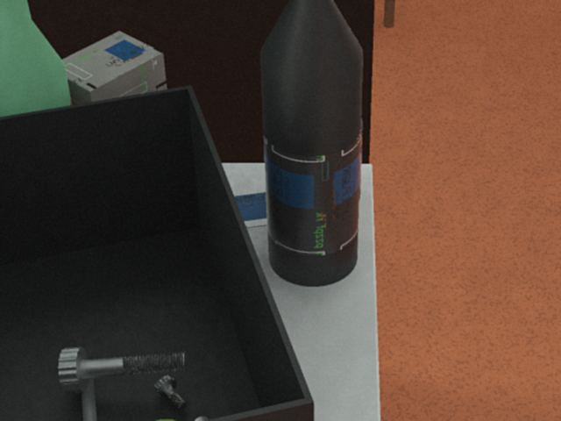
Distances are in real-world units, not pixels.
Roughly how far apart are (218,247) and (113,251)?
5.50 inches

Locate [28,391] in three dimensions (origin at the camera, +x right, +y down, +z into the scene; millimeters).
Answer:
(-219, 157, 943)

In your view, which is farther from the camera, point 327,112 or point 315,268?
point 315,268

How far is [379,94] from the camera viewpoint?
2617 millimetres

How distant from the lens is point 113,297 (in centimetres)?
103.2

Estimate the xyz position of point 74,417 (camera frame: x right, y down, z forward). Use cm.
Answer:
(-17.4, 17.6, 91.9)

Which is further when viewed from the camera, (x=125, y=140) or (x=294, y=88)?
(x=125, y=140)

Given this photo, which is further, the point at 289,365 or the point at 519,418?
the point at 519,418

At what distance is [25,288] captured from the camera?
1046mm

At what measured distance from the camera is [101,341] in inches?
38.89

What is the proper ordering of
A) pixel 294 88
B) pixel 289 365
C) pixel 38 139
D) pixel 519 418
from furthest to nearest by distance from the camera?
pixel 519 418 > pixel 38 139 > pixel 294 88 > pixel 289 365

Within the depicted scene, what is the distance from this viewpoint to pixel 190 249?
1084mm

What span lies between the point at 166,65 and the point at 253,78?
0.410 ft

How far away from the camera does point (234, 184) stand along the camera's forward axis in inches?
46.03

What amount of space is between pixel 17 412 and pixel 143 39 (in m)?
0.713

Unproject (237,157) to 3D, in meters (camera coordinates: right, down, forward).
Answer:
(-0.065, -0.080, 1.629)

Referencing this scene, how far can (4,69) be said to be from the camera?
0.970 metres

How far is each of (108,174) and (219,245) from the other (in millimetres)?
138

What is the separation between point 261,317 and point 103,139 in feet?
0.928

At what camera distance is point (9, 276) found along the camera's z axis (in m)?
1.059

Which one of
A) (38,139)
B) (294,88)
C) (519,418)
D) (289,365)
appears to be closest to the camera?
(289,365)

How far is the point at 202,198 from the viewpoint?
1.052m

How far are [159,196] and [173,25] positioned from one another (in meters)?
0.484
